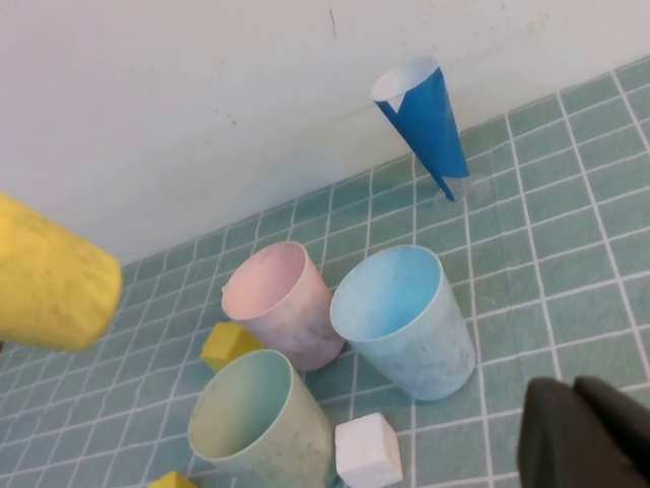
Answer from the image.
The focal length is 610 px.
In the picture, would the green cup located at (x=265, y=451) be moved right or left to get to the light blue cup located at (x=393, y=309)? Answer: Right
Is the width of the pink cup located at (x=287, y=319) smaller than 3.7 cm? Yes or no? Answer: No
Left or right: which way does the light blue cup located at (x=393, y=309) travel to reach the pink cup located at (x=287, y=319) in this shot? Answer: Left
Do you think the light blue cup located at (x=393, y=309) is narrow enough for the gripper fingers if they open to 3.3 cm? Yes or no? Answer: No
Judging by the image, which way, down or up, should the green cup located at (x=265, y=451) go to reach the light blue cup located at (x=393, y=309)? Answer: Up
